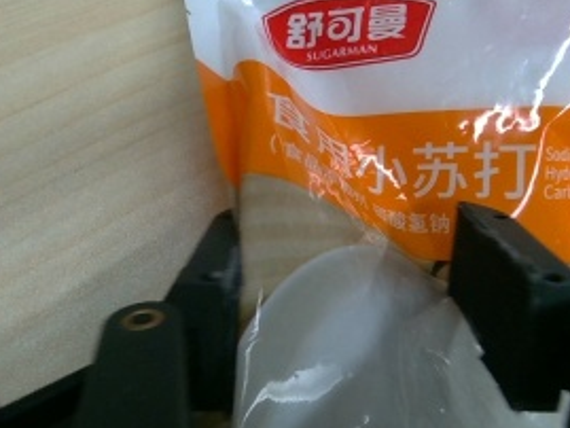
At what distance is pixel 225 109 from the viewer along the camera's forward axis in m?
0.100

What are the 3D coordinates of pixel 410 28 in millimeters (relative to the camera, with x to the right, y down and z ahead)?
(28, -41, 100)

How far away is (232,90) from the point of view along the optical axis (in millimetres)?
100

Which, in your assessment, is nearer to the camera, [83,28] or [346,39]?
[346,39]

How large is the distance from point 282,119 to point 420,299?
0.048 m

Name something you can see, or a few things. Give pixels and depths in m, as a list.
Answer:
- orange-and-white baking soda bag [460,157]: 0.096 m

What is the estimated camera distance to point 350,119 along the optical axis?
3.95 inches

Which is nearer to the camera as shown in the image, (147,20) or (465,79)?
(465,79)

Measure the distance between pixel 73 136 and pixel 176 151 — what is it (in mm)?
25

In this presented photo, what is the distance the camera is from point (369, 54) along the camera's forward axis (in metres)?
0.100

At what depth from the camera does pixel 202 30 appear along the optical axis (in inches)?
4.16

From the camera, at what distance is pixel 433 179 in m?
0.097

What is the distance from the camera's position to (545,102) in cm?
9.9

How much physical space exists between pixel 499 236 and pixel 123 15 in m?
0.118

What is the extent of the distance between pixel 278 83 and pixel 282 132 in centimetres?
1.1

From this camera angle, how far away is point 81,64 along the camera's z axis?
126mm

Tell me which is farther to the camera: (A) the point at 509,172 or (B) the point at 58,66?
(B) the point at 58,66

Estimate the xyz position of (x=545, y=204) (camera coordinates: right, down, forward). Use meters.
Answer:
(0.056, -0.002, 0.094)
